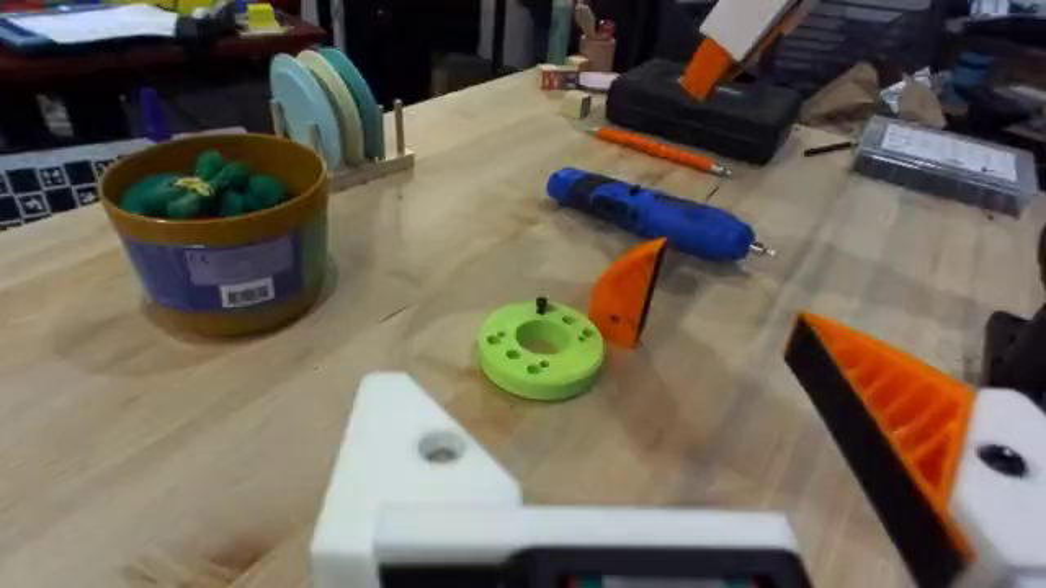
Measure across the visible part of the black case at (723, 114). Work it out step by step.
Actual size ~ 23.3 cm
Opposite edges: (610, 88), (788, 130)
Size in pixels = sqrt((788 - 610)**2 + (130 - 88)**2) = 183 px
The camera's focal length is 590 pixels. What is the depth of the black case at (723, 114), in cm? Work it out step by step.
Depth = focal length * actual size / size in pixels = 590 * 23.3 / 183 = 75.1 cm
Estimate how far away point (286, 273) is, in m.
0.397
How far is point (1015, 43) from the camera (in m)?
1.232
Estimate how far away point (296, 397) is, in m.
0.376
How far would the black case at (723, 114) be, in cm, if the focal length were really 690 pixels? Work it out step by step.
Depth = focal length * actual size / size in pixels = 690 * 23.3 / 183 = 87.9 cm
